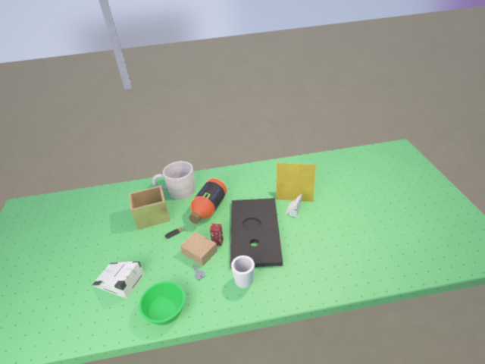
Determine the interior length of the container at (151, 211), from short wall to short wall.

Around 76 mm.

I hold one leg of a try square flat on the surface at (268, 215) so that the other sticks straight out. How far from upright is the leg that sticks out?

Around 0°.

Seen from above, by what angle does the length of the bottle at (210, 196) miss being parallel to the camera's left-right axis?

Around 68°.

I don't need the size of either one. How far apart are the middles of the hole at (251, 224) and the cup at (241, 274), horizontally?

Around 158 mm.

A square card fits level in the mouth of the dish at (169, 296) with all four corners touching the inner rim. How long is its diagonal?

Around 85 mm.

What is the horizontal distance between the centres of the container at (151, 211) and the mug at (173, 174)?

Around 124 mm.

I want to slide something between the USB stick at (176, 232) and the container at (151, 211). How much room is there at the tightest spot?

Around 39 mm.

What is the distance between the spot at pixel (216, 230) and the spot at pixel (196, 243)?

Around 57 mm.

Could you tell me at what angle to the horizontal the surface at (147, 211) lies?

Around 90°.

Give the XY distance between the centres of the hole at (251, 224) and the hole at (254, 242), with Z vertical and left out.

Around 61 mm.

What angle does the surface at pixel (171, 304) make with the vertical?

Around 90°.

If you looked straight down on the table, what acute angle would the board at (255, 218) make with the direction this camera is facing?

Around 2°.

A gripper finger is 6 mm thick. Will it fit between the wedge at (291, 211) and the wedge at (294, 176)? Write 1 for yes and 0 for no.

1

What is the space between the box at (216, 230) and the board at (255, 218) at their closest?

Around 19 mm.

